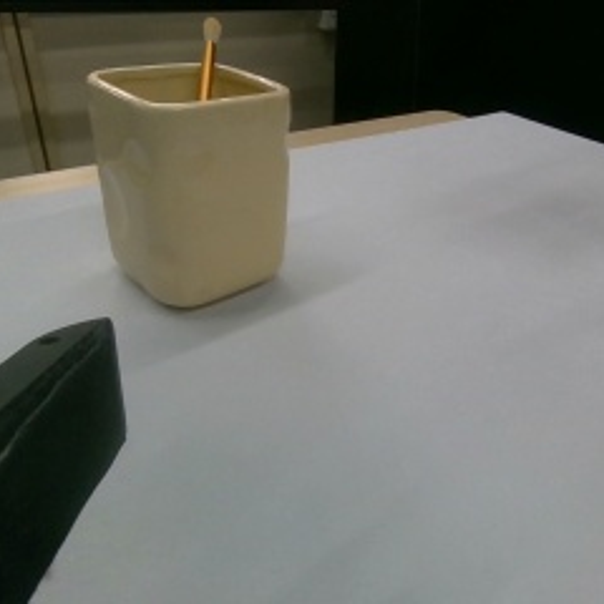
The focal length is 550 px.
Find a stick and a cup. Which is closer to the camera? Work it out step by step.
Stick: at (207, 56), depth ≈ 30.5 cm
Cup: at (192, 182), depth ≈ 25.2 cm
Depths: 25.2 < 30.5
Closer to the camera: cup
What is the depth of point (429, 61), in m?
1.461
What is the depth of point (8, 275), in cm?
31.4
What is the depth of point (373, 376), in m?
0.263
